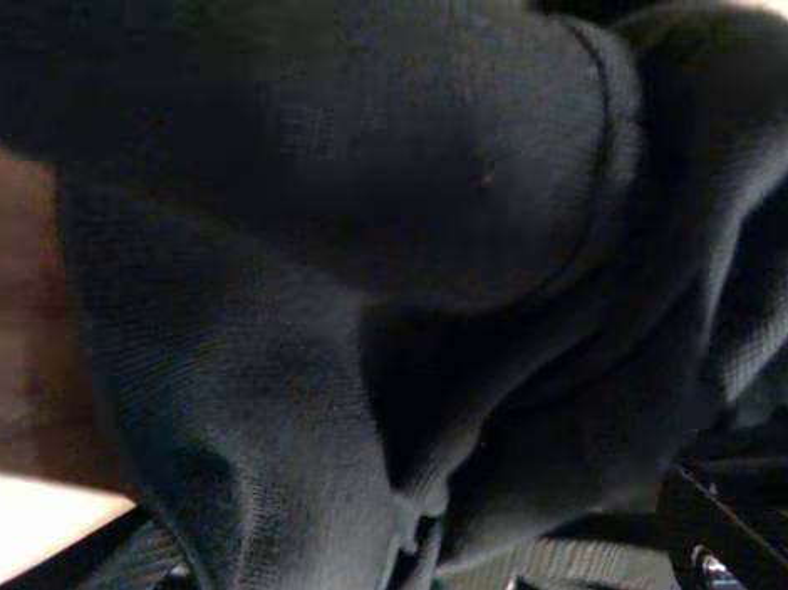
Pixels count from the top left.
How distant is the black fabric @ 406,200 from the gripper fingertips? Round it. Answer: around 0.05 metres
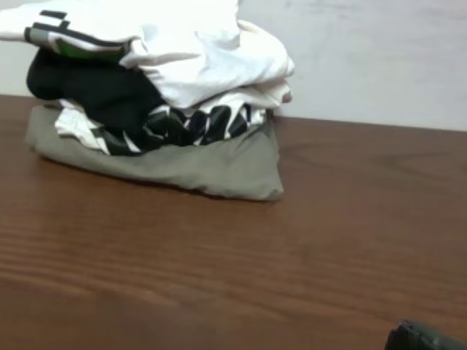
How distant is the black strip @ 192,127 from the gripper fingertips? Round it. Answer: around 0.34 metres
